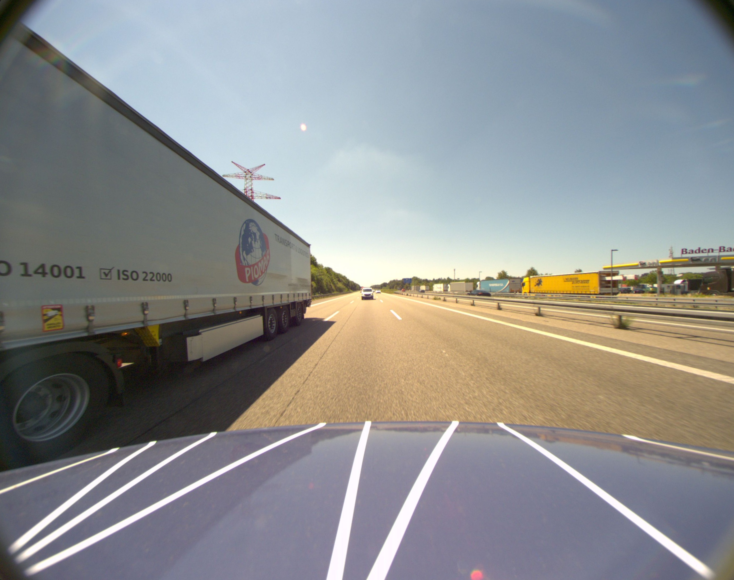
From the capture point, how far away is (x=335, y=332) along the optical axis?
10120 mm

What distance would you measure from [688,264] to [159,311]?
6392 cm

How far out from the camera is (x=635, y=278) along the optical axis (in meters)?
30.6

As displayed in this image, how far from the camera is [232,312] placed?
564cm

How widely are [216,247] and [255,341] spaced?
9.29ft

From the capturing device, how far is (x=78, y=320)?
269 cm

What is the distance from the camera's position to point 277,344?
8.14 metres

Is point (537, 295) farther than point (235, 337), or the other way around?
point (537, 295)

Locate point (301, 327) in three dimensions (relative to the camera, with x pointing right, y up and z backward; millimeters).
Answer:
(-3058, -1575, -11811)

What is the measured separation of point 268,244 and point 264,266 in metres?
0.88

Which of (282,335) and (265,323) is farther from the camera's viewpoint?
(282,335)

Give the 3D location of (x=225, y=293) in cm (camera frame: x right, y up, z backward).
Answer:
(-305, -1, -551)

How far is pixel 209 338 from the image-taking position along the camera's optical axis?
5.02 meters

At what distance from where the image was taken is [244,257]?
249 inches

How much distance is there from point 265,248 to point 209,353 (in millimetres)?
3733

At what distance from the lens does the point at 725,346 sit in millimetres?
6271

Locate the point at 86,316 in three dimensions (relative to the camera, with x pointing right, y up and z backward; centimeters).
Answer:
(-301, -25, -275)

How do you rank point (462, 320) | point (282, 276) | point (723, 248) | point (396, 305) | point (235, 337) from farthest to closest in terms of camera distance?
point (723, 248) > point (396, 305) > point (462, 320) > point (282, 276) > point (235, 337)

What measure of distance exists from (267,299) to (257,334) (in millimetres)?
1161

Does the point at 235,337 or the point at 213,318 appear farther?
the point at 235,337

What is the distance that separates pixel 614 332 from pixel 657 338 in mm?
1125

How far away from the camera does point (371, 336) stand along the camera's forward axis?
900 centimetres

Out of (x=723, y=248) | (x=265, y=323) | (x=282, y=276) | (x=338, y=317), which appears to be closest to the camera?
(x=265, y=323)
